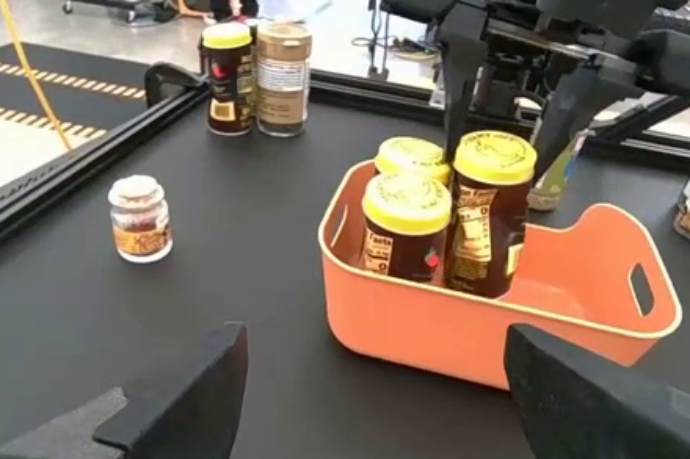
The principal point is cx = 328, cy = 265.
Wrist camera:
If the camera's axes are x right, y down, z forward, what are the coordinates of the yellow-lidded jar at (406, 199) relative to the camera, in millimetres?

(43, -36, 278)

